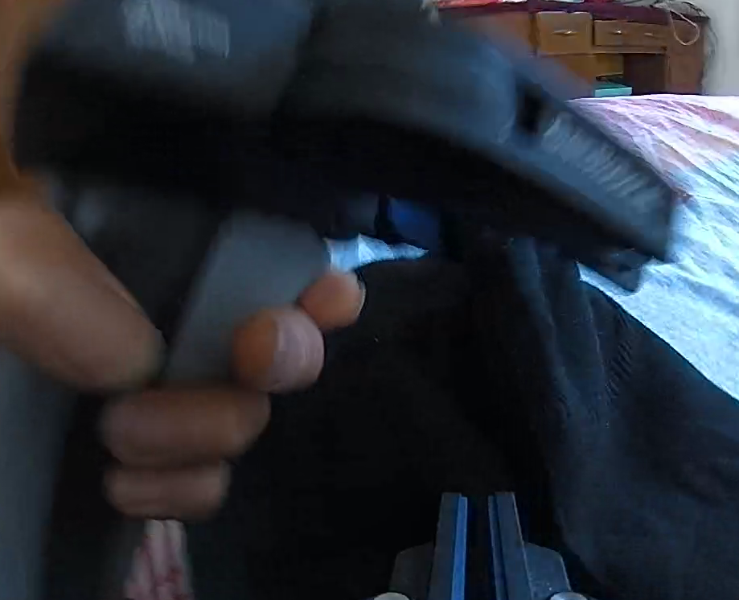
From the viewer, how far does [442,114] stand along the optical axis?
0.067 meters

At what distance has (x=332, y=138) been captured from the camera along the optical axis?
0.068m

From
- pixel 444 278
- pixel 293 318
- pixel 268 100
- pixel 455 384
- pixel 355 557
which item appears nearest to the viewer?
pixel 268 100

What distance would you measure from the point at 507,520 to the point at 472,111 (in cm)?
7.9

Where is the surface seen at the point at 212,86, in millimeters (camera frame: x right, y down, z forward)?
(-22, -29, 60)

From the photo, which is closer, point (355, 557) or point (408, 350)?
point (355, 557)

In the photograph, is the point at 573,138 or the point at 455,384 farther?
the point at 455,384

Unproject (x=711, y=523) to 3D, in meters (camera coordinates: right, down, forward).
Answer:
(0.100, 0.064, 0.109)

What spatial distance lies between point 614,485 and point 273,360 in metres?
0.110

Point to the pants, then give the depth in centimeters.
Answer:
(666, 485), 12.7 centimeters

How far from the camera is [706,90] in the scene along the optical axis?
6.269ft

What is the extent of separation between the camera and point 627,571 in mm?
106

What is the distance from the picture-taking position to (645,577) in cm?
10.3

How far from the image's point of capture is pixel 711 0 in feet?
5.472

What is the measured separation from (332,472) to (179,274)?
88mm

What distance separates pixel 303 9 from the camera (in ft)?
0.221

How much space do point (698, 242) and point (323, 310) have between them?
0.941 feet

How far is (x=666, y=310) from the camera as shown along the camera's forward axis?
22.4cm
